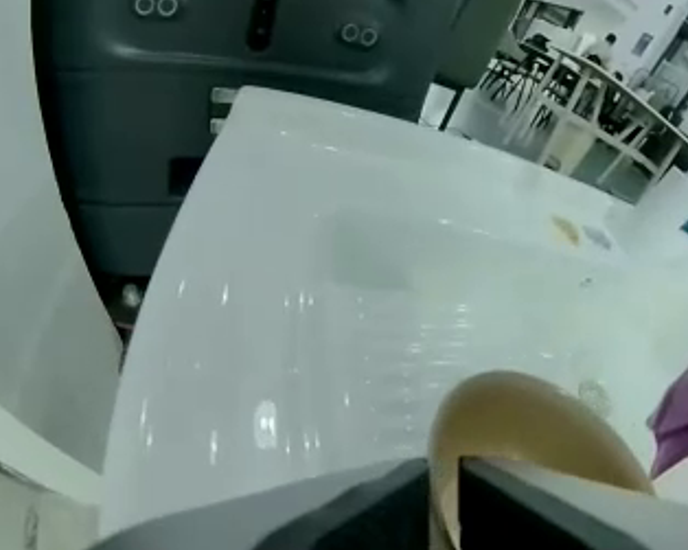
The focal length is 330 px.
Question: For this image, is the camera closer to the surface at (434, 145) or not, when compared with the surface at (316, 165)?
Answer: No

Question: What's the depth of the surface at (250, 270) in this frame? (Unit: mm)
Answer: 146mm

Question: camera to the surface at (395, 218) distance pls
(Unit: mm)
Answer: 210mm

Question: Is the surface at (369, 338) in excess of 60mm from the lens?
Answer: Yes

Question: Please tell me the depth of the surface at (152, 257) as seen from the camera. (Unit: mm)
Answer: 507mm

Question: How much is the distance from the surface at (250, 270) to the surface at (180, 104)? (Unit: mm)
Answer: 336mm

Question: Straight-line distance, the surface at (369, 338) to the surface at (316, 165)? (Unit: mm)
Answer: 123mm

